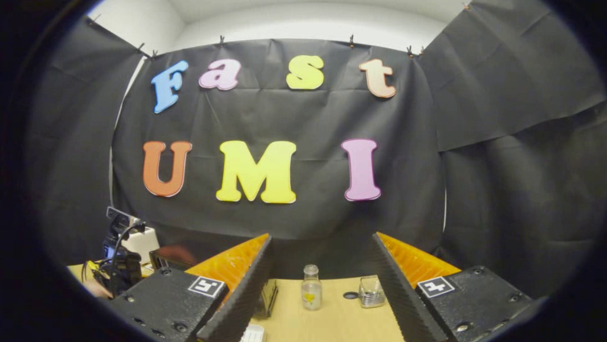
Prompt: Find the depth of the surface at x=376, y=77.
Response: 99.3 cm

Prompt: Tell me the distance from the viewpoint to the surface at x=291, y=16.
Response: 110.5 cm

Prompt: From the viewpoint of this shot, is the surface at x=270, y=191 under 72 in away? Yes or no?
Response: yes

